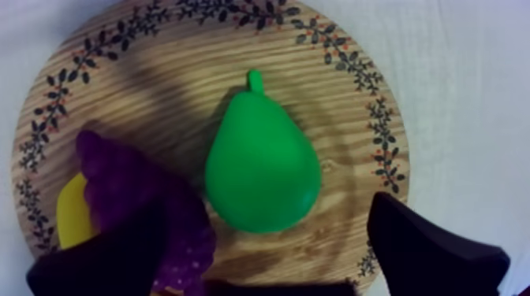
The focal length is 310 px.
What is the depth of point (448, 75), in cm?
24.7
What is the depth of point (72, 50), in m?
0.169
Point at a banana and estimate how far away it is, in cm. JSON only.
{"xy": [73, 209], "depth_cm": 17.4}
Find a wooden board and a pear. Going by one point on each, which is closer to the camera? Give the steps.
Wooden board: at (198, 86), depth ≈ 19.9 cm
Pear: at (263, 169), depth ≈ 16.5 cm
Comparison: 16.5 < 19.9
Closer: pear
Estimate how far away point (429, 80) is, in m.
0.243
